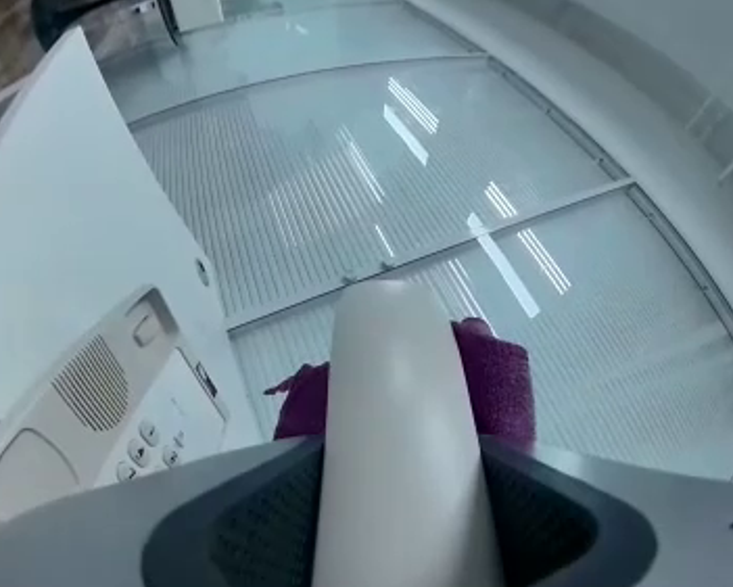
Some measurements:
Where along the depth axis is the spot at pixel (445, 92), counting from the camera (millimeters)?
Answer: About 1270mm
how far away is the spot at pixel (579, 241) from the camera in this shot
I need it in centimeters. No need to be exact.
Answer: About 93cm
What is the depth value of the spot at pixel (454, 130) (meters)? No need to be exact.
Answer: About 1.14m
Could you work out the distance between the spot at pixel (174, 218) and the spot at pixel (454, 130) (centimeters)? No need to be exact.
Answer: About 104cm
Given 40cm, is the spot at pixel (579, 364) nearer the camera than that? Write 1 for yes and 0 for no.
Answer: 0
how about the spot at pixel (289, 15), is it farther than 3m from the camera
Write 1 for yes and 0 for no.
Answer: 0
